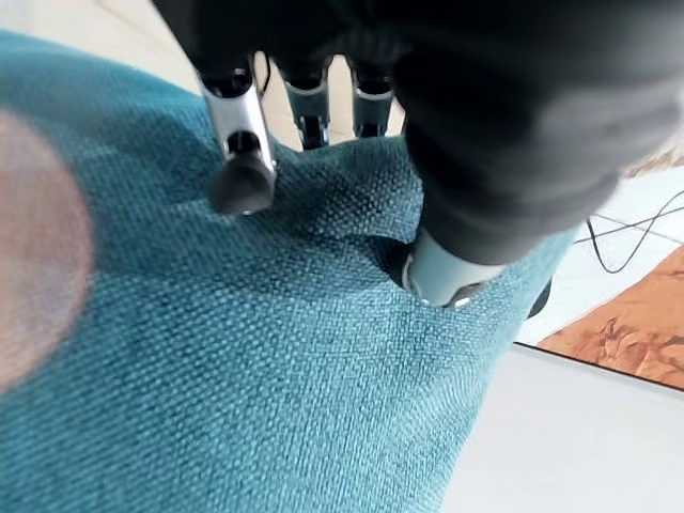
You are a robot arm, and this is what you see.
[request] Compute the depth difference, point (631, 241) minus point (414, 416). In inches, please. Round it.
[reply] About 20 in further away.
